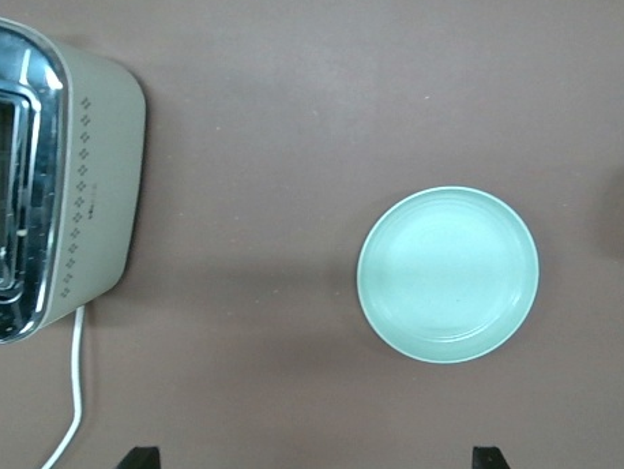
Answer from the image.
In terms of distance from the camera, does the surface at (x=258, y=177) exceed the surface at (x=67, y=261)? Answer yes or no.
yes
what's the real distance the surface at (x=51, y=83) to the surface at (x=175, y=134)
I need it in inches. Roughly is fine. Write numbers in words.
seven inches
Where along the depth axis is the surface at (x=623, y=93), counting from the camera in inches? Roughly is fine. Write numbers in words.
twenty-two inches
